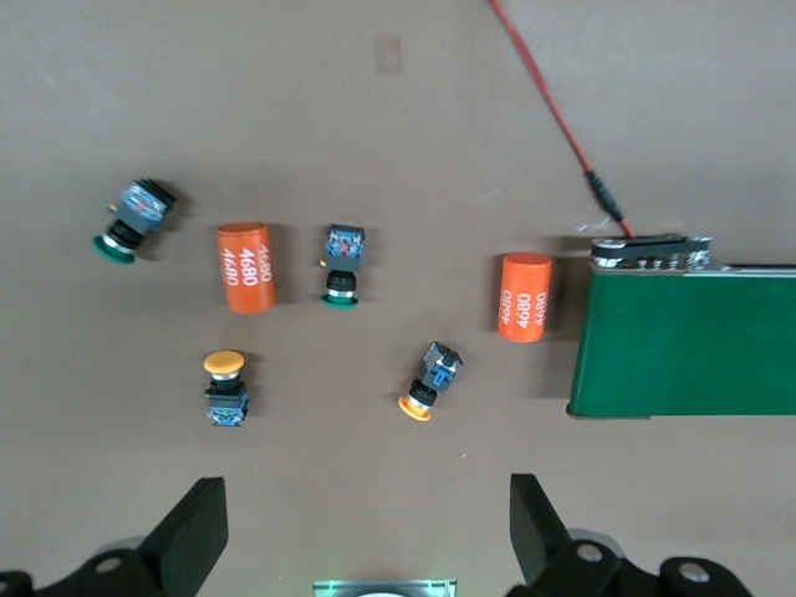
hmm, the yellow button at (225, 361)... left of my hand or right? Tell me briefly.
Left for the yellow button at (225, 361).
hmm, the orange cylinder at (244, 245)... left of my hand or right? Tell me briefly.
Left for the orange cylinder at (244, 245).
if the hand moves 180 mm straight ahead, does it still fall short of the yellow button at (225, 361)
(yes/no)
Yes
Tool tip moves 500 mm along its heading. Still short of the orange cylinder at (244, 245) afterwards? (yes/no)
No
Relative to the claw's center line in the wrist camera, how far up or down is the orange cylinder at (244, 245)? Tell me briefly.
91 mm up in the wrist view.
